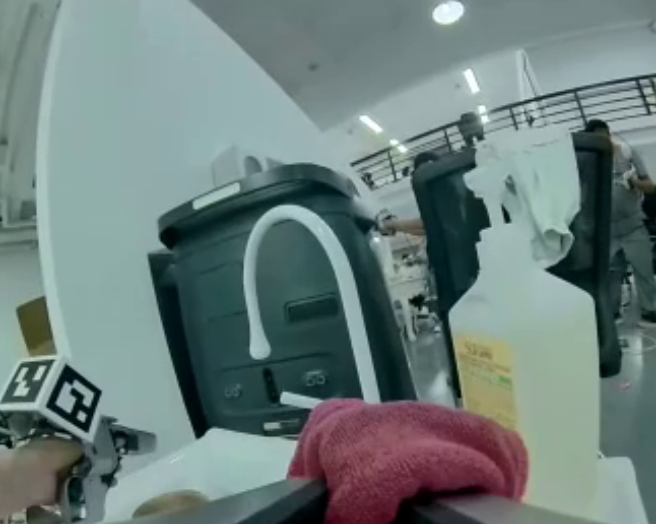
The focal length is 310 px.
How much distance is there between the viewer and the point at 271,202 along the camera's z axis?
0.728 metres

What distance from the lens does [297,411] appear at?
0.685m

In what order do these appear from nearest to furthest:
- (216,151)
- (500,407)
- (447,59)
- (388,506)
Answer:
(388,506) → (500,407) → (216,151) → (447,59)

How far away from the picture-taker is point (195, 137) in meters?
2.117

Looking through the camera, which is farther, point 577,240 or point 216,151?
point 216,151

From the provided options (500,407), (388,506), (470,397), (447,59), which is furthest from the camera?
(447,59)

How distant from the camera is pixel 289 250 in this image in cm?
71.8

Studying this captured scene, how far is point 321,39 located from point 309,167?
4.844 meters

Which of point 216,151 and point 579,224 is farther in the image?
point 216,151

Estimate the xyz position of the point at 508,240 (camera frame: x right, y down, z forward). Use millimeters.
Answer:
(121, -18, 189)

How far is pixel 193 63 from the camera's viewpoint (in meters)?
2.272

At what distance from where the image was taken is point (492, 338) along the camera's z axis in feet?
0.568

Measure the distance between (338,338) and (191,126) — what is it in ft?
6.852

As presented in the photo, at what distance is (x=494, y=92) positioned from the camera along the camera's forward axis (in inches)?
200.29

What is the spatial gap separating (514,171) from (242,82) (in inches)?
114.55

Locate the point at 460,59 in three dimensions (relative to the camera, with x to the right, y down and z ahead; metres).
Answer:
(2.213, -3.653, 4.822)

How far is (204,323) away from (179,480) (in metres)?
0.410

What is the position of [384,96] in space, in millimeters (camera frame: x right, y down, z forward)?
(982, -3052, 5386)

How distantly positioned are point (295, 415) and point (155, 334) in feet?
1.431

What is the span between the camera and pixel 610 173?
56.9cm

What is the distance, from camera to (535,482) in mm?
137

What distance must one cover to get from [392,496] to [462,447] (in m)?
0.027

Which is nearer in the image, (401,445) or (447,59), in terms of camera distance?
(401,445)
